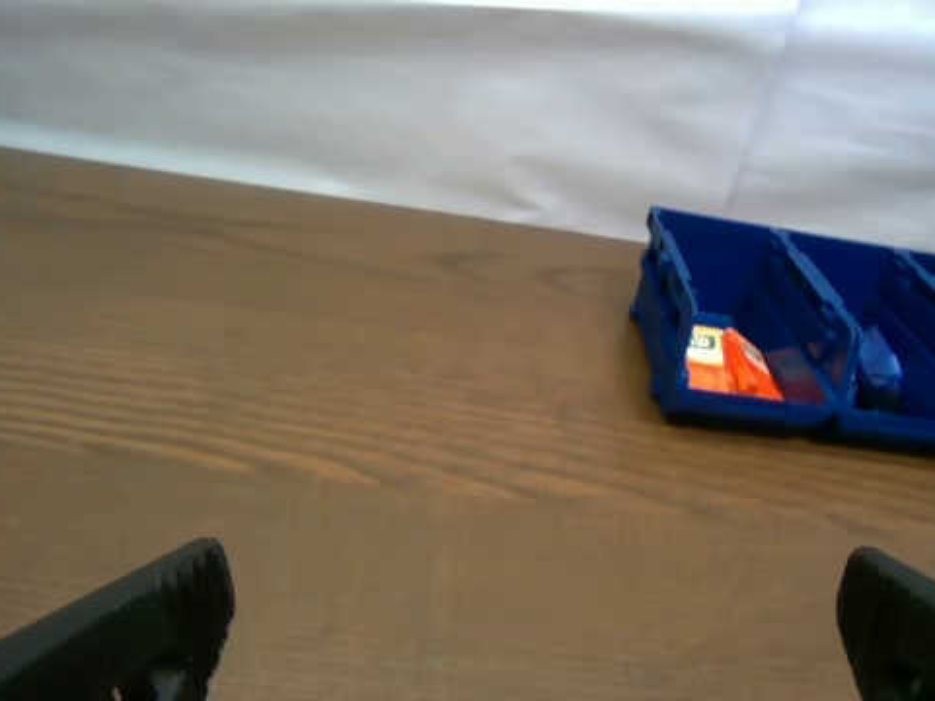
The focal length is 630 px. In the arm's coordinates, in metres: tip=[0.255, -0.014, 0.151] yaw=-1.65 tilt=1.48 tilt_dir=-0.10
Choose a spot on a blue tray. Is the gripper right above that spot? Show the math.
Blue tray: pixel (801, 289)
Where the gripper would land: below the picture
Error right in the picture ~ 0.180 m
Error up in the picture ~ 0.318 m
Picture right, in the arm's axes = (cos(yaw), sin(yaw)) = (cos(-1.65), sin(-1.65)) = (-0.079, -0.997)
Picture up, in the arm's axes = (-sin(yaw), cos(yaw)) = (0.997, -0.079)
Move = error right * picture right + error up * picture up = 0.180 * (-0.079, -0.997) + 0.318 * (0.997, -0.079) = (0.303, -0.205) m
New position = tip + move = (0.255, -0.014) + (0.303, -0.205) = (0.558, -0.219) m
Length of the move = sqrt(0.303**2 + (-0.205)**2) = 0.366 m
Lined up (within 0.02 m)? 0.366 >= 0.02, so no
